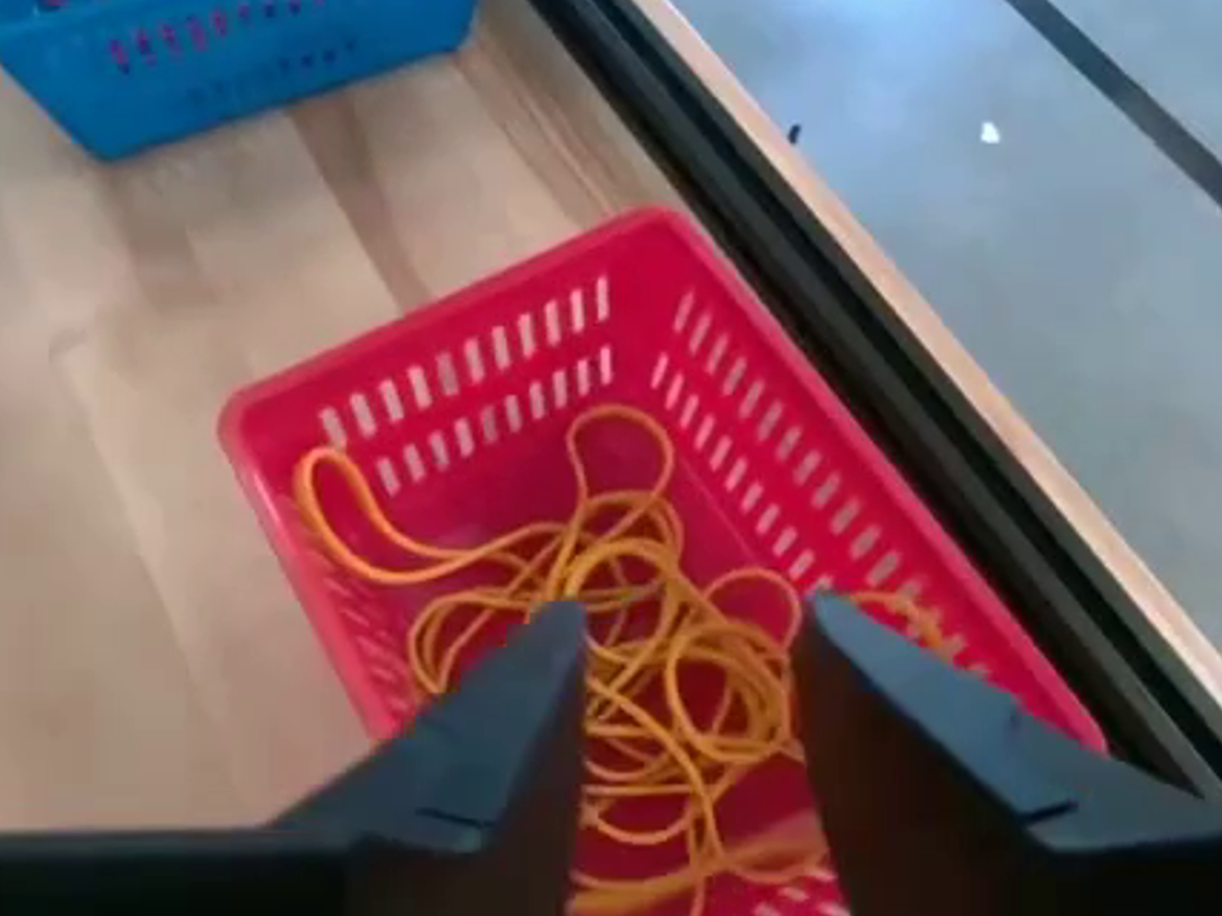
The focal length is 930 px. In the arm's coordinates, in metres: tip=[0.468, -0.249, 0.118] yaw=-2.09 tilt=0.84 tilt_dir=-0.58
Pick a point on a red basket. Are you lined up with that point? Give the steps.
Red basket: pixel (628, 505)
Going straight down, the gripper lands at: (631, 788)
Error right in the image ≈ -0.002 m
Error up in the image ≈ 0.069 m
Image right, in the arm's axes = (cos(yaw), sin(yaw)) = (cos(-2.09), sin(-2.09)) = (-0.496, -0.868)
Image up, in the arm's axes = (-sin(yaw), cos(yaw)) = (0.868, -0.496)
Move = error right × image right + error up × image up = -0.002 × (-0.496, -0.868) + 0.069 × (0.868, -0.496) = (0.061, -0.032) m
Target = tip + move = (0.468, -0.249) + (0.061, -0.032) = (0.529, -0.281) m
Length of the move = √(0.061² + (-0.032)²) = 0.069 m
Lined up (within 0.02 m)? 0.069 ≥ 0.02, so no
